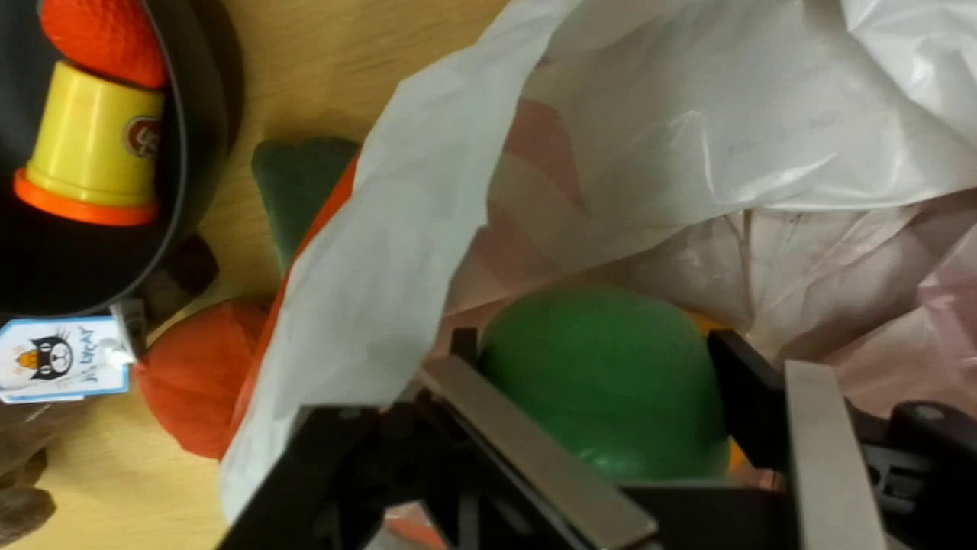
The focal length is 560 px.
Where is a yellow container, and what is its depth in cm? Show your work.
Position in the image: (82, 180)
Endpoints: (77, 219), (121, 85)
Apparent size = sqrt((121 - 77)^2 + (219 - 85)^2) = 141 px
True size ≈ 5.6 cm
Depth = focal length * true size / apparent size = 560 * 5.6 / 141 = 22.2 cm
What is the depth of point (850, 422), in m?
0.106
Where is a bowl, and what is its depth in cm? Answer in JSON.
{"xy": [76, 264], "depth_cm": 24.7}
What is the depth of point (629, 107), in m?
0.221
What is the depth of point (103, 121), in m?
0.219
